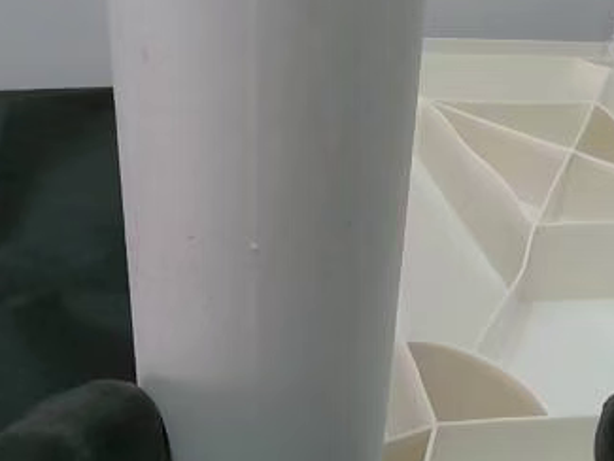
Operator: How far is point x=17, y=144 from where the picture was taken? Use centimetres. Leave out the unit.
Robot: 39.5
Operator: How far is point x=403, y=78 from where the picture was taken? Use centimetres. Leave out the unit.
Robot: 8.1
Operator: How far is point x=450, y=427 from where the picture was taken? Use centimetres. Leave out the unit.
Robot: 14.0
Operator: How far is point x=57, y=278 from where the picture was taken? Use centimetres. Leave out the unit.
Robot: 26.8
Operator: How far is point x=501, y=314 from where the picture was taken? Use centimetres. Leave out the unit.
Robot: 25.2
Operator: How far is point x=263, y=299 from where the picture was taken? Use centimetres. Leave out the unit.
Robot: 8.4
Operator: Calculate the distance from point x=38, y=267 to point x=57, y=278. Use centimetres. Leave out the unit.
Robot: 1.2
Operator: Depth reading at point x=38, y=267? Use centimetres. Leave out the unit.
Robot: 27.5
